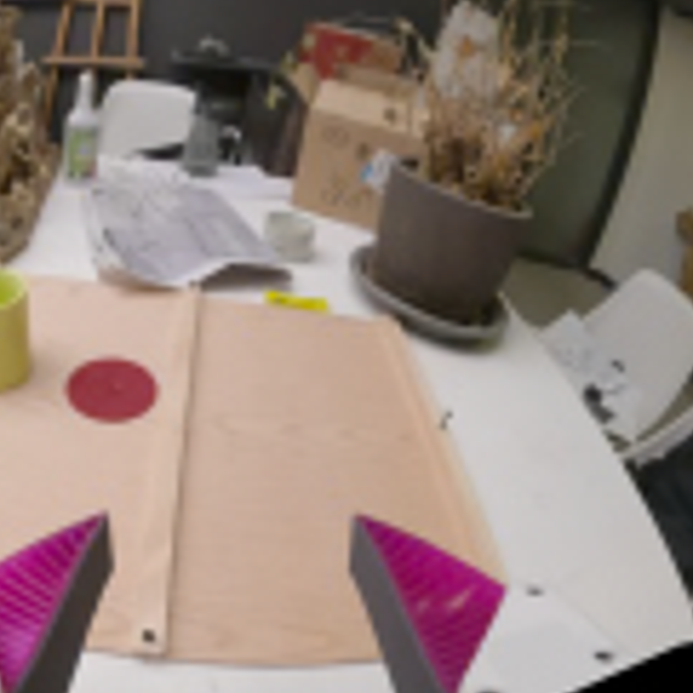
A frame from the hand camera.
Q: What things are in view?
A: Potted plant, cardboard box, papers, mug, red disc, spray bottle, chairs, table
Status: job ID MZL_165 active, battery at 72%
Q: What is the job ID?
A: The job ID is MZL_165.
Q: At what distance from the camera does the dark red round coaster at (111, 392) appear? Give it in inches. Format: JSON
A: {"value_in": 17.4}
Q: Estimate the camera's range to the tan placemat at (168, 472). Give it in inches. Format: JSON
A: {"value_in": 14.7}
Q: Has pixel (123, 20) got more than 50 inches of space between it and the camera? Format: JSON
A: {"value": true}
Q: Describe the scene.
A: A white table holds a light wooden board with a dark red disc on it, next to a yellow-green mug. Behind the board are crumpled printed papers, a potted dry plant, a cardboard box and a bottle. White chairs stand around the table, and two magenta-padded gripper fingers reach in from the bottom.
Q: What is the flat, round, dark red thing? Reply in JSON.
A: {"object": "round disc, possibly a coaster"}
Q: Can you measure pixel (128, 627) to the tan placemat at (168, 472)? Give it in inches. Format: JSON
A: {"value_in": 5.3}
